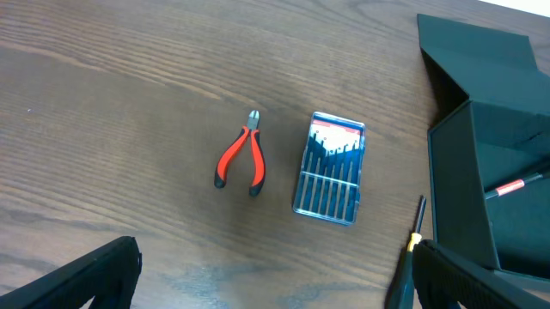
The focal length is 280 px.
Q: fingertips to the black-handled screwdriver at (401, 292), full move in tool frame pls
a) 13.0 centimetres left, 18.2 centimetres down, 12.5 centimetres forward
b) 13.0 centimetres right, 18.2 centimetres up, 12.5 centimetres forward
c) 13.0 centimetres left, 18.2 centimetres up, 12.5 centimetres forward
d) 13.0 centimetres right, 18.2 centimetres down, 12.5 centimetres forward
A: d)
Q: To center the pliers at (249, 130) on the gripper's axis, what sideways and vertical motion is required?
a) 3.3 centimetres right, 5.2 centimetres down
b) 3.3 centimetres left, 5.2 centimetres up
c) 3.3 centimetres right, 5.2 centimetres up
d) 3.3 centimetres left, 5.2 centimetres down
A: d)
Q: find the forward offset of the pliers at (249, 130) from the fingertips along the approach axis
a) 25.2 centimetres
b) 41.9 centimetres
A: a)
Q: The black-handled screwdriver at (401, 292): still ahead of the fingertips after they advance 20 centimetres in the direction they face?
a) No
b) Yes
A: a)
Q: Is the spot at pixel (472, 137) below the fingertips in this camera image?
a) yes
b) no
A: b)
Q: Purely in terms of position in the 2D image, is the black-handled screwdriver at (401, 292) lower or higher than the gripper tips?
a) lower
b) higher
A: a)
